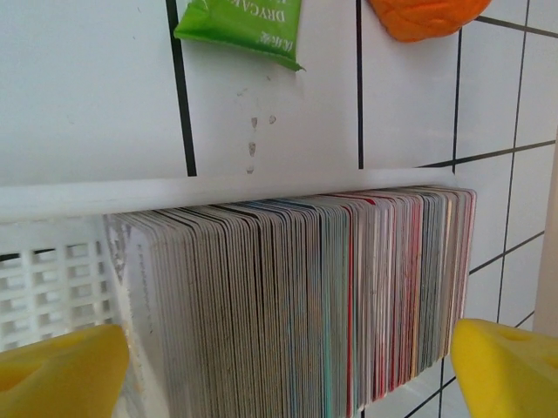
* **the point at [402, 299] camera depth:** 14 cm
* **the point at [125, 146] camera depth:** 12 cm
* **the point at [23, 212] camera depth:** 8 cm
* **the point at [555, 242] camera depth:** 40 cm
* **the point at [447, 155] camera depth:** 25 cm
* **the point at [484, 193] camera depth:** 29 cm
